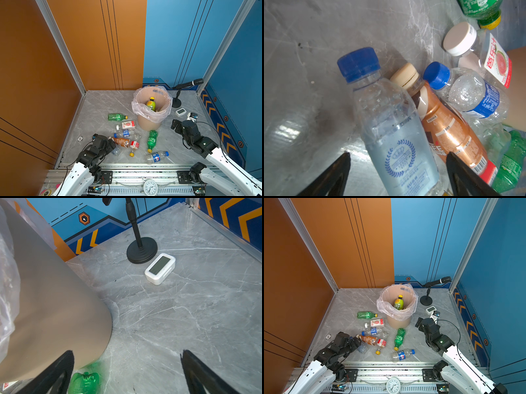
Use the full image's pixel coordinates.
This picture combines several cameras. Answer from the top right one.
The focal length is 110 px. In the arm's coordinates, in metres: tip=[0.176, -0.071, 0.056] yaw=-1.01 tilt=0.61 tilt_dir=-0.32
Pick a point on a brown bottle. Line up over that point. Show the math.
Brown bottle: pixel (446, 125)
Where the gripper would land: (397, 159)
Error right in the picture ≈ 0.062 m
Error up in the picture ≈ 0.016 m
Picture right, in the arm's axes = (cos(yaw), sin(yaw)) = (cos(-1.01), sin(-1.01)) = (0.532, -0.847)
Picture up, in the arm's axes = (-sin(yaw), cos(yaw)) = (0.847, 0.532)
Move = error right × picture right + error up × picture up = 0.062 × (0.532, -0.847) + 0.016 × (0.847, 0.532) = (0.047, -0.044) m
Target = tip + move = (0.176, -0.071) + (0.047, -0.044) = (0.223, -0.115) m
Length of the move = √(0.047² + (-0.044)²) = 0.064 m
Already lined up (within 0.02 m)? 0.064 ≥ 0.02, so no
